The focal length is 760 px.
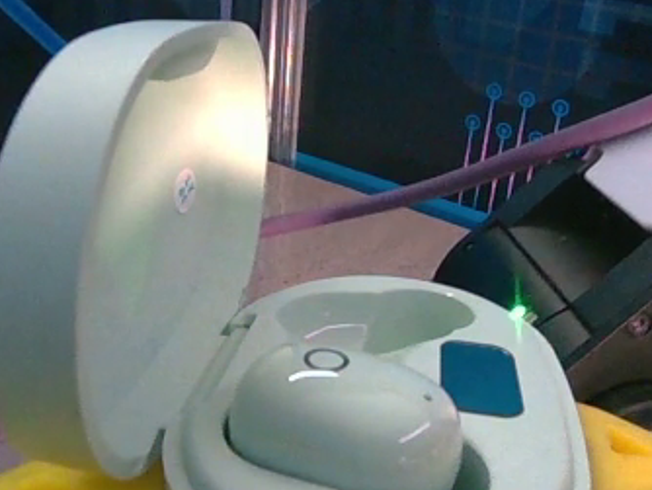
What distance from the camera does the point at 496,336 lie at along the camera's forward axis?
8.8 centimetres

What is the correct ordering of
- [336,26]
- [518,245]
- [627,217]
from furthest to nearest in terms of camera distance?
[336,26] → [518,245] → [627,217]

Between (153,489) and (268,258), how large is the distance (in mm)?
623

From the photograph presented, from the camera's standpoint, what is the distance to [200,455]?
0.07 meters

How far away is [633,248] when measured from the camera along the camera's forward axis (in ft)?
0.58

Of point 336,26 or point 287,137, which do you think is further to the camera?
point 287,137

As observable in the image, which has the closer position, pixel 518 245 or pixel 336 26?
pixel 518 245

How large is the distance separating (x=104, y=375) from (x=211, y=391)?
0.01 meters

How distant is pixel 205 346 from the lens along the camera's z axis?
8.6cm

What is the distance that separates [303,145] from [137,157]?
0.90 metres

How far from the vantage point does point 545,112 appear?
75.5 centimetres

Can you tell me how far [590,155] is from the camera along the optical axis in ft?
0.66

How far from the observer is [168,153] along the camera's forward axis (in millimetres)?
79

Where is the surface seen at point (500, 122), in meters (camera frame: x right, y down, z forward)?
(0.185, -0.130, 0.788)

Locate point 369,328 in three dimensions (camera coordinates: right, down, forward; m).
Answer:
(0.006, 0.010, 0.096)

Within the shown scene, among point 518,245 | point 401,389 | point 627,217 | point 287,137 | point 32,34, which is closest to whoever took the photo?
point 401,389

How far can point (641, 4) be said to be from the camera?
0.67 m

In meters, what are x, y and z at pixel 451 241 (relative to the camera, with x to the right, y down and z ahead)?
(0.125, -0.005, 0.749)

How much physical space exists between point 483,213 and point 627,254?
66.8 centimetres

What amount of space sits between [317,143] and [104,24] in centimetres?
31.4

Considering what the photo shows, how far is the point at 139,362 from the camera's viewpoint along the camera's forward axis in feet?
0.23

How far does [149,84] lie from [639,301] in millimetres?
123

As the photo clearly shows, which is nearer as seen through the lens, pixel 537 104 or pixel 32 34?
pixel 32 34
